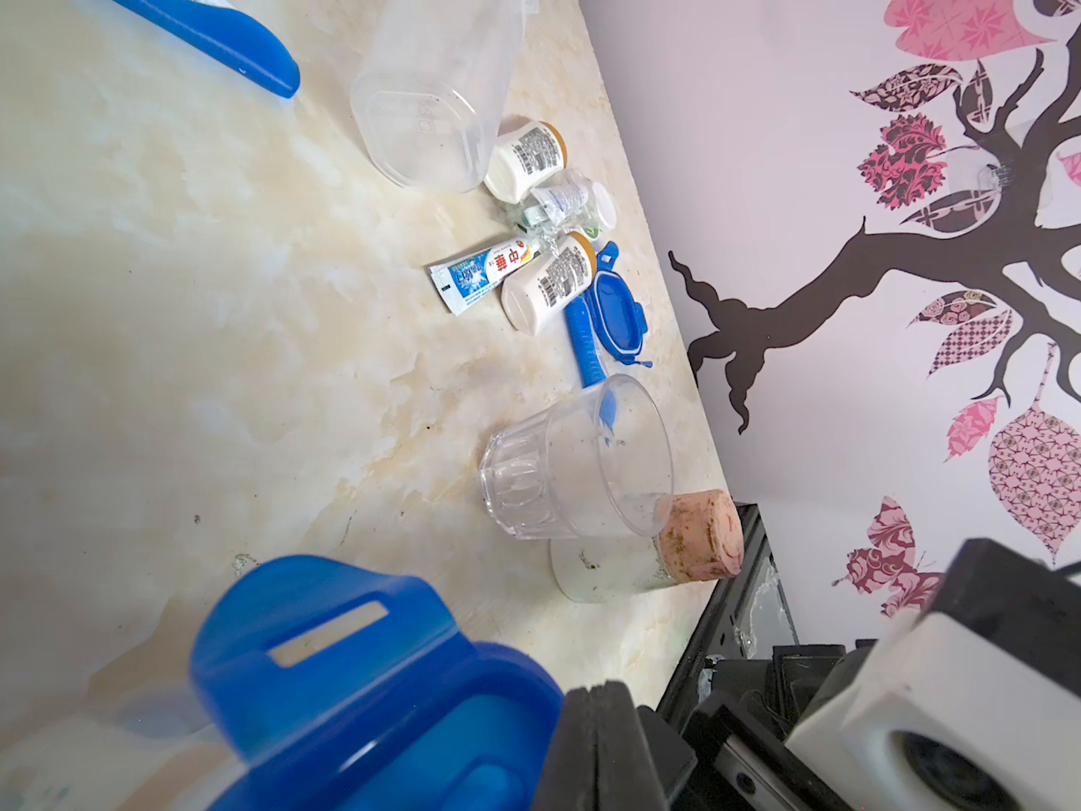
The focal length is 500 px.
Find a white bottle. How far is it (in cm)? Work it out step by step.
Location: (541, 288)
Endpoints: (531, 261), (568, 302)
Size in pixels = √((568 - 531)² + (302 - 261)²) = 55 px
Real size ≈ 3.8 cm
Depth = focal length × real size / size in pixels = 500 × 3.8 / 55 = 34.5 cm
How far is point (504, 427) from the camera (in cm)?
32.6
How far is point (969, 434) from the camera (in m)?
0.596
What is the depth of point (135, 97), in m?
0.190
